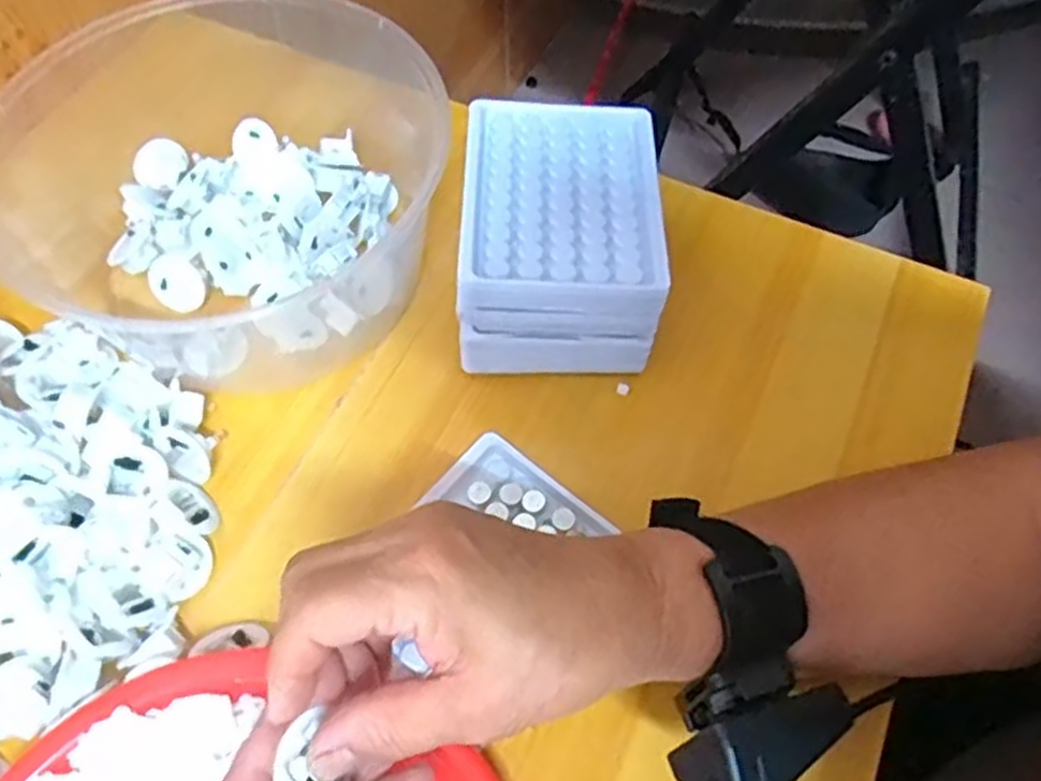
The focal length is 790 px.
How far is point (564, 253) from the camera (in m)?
0.390
